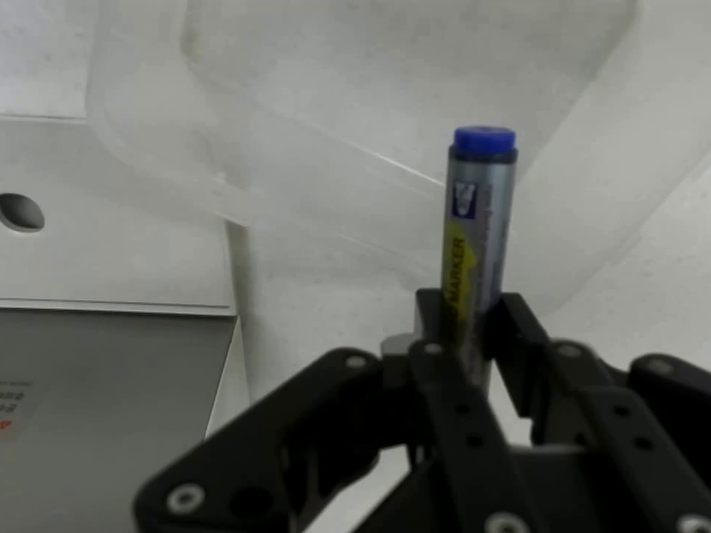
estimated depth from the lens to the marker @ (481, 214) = 143 millimetres
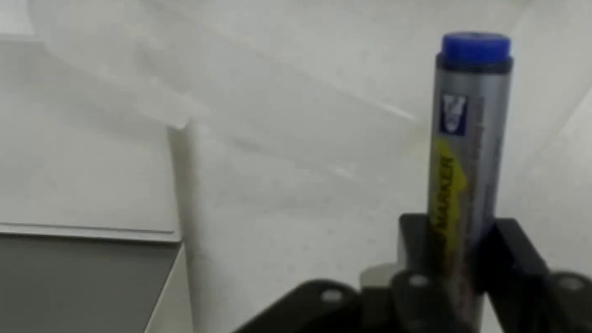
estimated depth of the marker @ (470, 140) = 143 millimetres
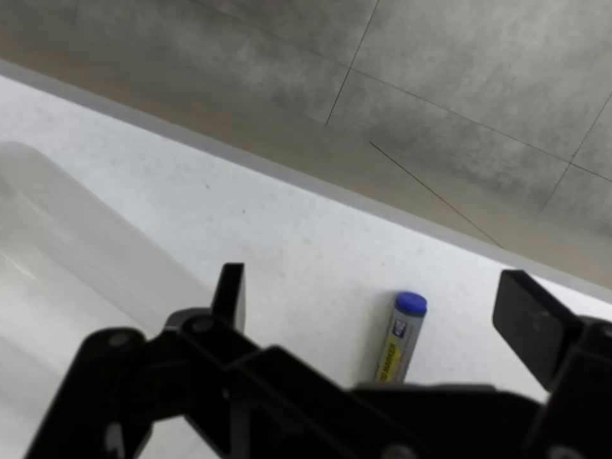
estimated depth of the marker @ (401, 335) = 276 millimetres
